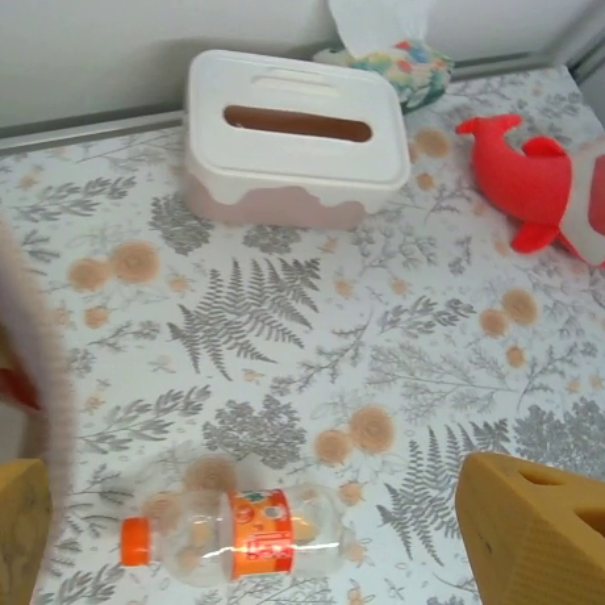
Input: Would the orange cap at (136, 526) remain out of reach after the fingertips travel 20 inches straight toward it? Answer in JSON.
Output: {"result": false}
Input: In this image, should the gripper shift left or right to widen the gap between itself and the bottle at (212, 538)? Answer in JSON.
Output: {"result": "right"}
